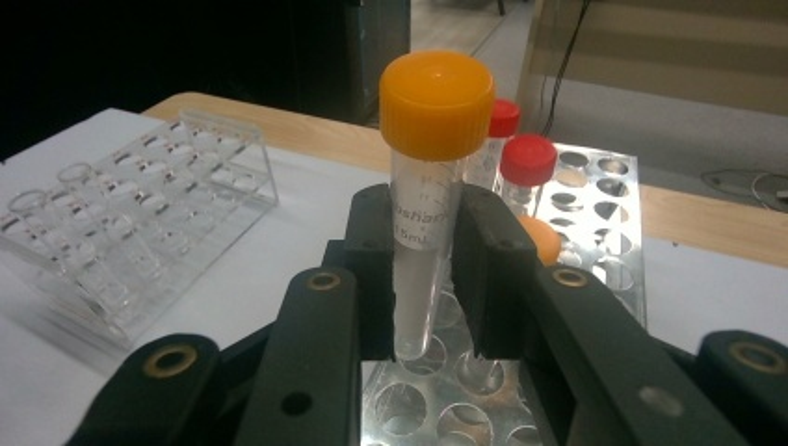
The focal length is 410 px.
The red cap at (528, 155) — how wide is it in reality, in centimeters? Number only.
1.9
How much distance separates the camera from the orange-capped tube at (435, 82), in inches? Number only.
2.5
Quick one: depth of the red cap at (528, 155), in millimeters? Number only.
156
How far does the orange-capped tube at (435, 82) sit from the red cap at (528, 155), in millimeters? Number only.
103
